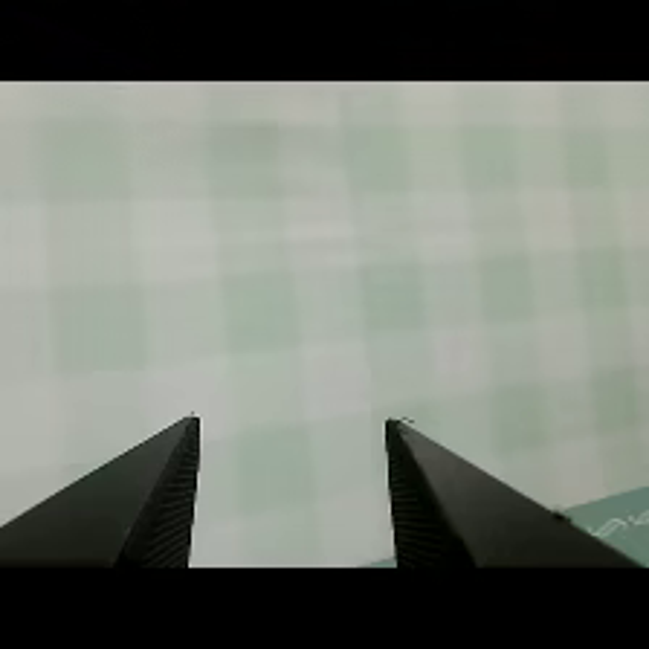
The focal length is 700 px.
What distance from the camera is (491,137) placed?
0.41 meters

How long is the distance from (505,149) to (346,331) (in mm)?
156

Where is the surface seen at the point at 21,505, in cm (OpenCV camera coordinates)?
(-11.9, 7.2, 29.4)

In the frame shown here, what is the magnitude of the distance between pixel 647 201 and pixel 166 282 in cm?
32.5

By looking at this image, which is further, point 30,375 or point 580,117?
point 580,117

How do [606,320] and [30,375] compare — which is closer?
[30,375]

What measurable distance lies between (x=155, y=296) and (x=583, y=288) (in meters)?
0.27

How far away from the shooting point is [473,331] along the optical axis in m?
0.40

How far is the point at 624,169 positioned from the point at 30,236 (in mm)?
365

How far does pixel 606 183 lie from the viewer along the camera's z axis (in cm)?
44.5

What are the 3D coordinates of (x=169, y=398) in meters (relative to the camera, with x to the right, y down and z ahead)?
(-0.062, 0.029, 0.324)

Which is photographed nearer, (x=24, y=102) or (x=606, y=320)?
(x=24, y=102)

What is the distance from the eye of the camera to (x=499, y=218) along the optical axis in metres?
0.41

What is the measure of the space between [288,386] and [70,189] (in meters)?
0.14

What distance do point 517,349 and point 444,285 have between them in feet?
0.20

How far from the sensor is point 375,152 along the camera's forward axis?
379mm

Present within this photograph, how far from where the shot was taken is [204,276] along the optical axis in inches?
13.21

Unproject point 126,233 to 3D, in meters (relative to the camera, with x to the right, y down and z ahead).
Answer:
(-0.082, -0.048, 0.323)

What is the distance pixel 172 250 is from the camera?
331 mm

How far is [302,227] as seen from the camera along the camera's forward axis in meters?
0.36

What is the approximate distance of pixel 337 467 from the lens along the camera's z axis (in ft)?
1.16
